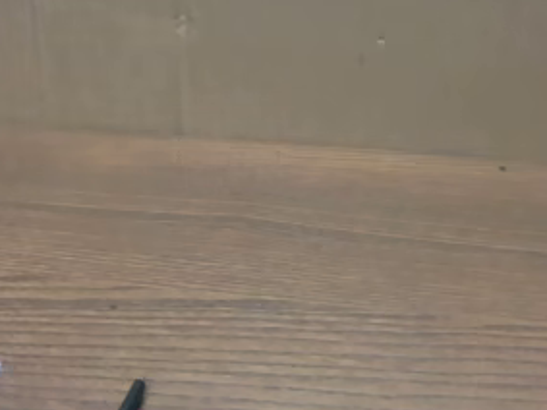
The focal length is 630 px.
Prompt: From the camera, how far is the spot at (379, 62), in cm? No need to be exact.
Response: approx. 59 centimetres

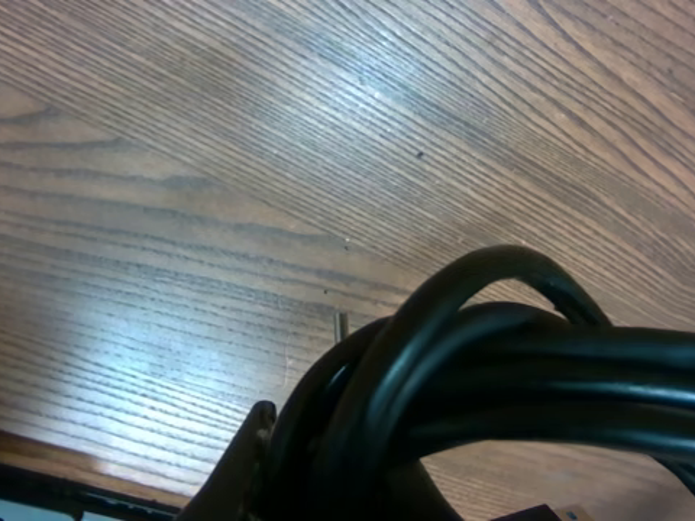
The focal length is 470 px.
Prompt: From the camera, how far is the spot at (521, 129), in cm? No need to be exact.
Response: approx. 27 centimetres

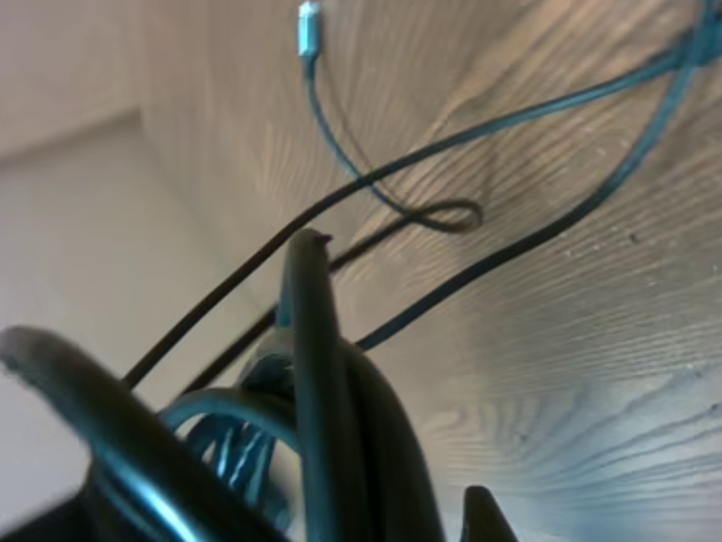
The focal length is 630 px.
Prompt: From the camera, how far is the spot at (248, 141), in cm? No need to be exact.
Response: approx. 59 centimetres

